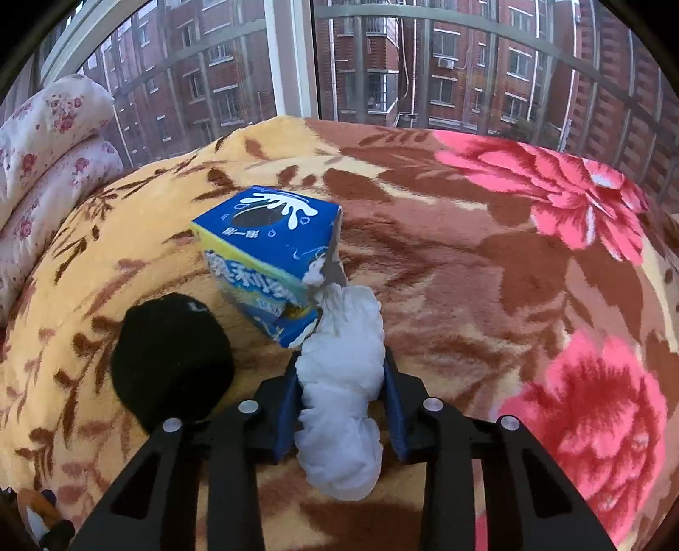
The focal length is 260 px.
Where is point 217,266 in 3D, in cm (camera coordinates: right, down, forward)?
(-6.5, -1.4, 12.5)

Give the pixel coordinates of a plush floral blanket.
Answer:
[487, 263]

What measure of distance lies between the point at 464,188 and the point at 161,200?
0.333 m

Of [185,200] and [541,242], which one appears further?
[185,200]

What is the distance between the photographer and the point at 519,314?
0.134 metres

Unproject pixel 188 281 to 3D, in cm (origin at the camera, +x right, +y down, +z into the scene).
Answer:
(-10.8, -0.9, 16.0)

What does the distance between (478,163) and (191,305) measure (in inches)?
12.20

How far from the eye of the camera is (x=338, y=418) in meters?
0.085

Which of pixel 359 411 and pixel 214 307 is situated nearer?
pixel 359 411

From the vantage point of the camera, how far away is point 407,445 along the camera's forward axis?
0.215 ft

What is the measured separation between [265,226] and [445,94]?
419 mm

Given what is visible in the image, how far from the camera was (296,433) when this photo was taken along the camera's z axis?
0.288 ft

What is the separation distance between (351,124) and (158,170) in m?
0.323

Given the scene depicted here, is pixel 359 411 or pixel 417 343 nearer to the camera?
pixel 359 411

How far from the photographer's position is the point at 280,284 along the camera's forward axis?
100 mm

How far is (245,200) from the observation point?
13.1 centimetres

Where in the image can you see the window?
(382,63)

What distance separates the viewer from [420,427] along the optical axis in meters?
0.072

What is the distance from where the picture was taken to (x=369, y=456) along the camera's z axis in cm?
7.8
